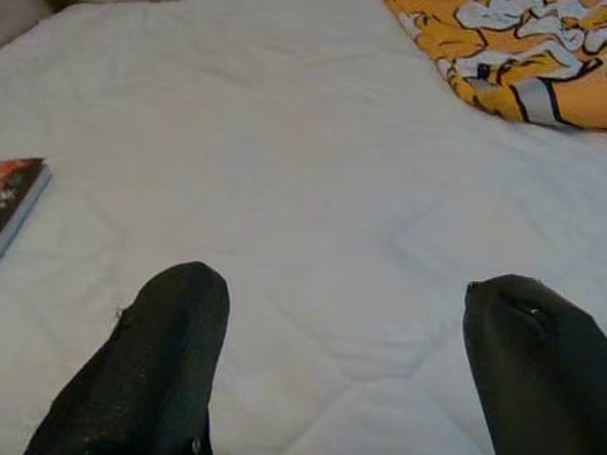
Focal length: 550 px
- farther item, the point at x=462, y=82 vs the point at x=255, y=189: the point at x=462, y=82
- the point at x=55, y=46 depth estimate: 0.95 m
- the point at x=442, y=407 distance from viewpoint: 0.31 m
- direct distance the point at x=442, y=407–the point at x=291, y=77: 0.52 m
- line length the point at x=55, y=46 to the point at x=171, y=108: 0.41 m
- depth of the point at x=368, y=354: 0.34 m
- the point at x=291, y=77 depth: 0.73 m
